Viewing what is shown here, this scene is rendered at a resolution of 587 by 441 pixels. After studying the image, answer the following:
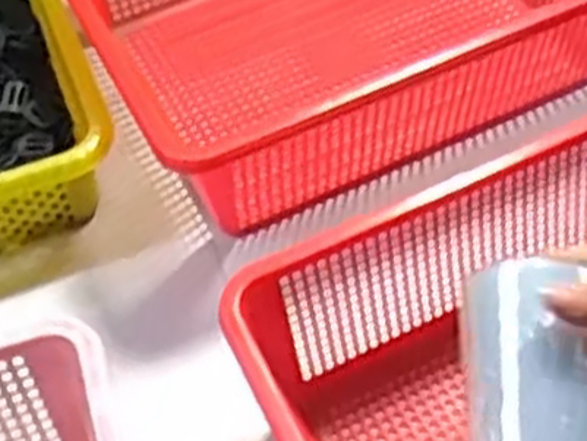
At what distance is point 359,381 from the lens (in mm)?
695

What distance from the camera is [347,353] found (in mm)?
694

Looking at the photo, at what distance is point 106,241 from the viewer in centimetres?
80.1

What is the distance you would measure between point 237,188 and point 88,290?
12.1cm

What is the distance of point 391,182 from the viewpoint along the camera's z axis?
2.653ft

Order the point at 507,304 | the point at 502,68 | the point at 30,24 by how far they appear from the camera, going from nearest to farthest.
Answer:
the point at 507,304
the point at 502,68
the point at 30,24

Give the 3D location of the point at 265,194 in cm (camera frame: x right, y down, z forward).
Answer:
(-1.9, -1.8, 74.6)

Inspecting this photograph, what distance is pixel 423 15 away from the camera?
3.071 feet

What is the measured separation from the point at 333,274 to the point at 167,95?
289 millimetres

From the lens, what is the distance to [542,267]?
47.4cm

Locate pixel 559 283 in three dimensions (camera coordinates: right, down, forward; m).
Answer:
(0.112, 0.026, 0.467)

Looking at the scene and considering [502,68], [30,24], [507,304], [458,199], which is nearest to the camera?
[507,304]

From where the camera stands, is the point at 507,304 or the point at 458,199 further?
the point at 458,199

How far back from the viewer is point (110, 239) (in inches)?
31.55

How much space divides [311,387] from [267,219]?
13.8 centimetres

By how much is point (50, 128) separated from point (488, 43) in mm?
324

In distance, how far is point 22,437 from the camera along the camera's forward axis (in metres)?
0.638

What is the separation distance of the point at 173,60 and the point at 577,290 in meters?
0.506

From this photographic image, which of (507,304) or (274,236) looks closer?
(507,304)

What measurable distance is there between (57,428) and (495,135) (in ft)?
1.263

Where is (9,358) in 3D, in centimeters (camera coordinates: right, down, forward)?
(-15.0, 7.2, 59.3)

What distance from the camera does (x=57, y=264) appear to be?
78.5cm

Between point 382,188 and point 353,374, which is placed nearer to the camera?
point 353,374
